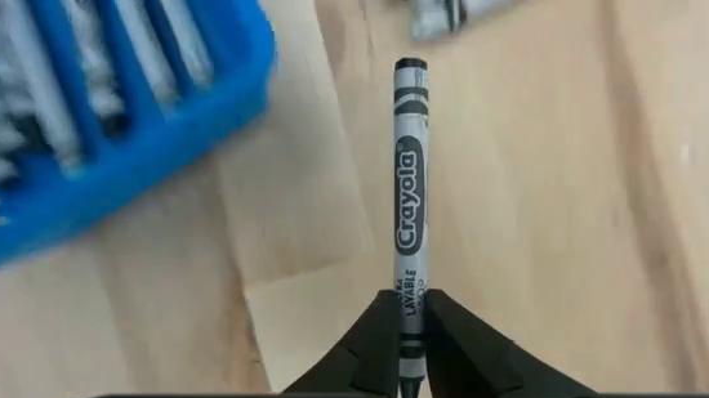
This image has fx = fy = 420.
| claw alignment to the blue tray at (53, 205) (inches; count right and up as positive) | [-3, 1] |
